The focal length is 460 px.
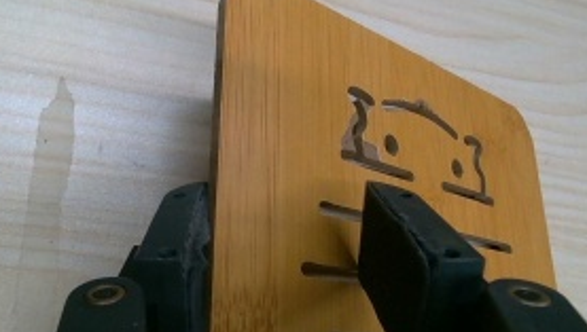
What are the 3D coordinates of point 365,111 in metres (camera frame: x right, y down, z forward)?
(0.019, -0.015, 0.128)

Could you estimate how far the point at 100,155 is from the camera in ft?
0.418

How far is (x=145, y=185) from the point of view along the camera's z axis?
0.425 ft

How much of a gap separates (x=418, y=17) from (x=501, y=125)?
0.181 ft

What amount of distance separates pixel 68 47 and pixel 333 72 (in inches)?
3.12

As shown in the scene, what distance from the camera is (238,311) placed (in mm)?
83

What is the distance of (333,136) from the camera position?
11.5 centimetres

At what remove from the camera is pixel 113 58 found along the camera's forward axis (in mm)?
139

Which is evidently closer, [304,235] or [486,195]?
[304,235]

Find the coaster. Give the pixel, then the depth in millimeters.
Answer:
(297, 263), 95 millimeters

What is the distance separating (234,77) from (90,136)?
56 millimetres

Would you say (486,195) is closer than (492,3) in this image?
Yes

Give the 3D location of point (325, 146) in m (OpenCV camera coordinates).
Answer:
(0.007, -0.004, 0.111)

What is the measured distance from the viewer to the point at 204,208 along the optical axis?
0.093 metres

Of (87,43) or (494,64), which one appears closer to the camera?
(87,43)

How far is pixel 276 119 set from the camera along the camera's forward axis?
10.2cm

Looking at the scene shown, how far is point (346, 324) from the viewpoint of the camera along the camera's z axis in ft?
0.318

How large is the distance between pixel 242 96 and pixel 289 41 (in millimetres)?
25
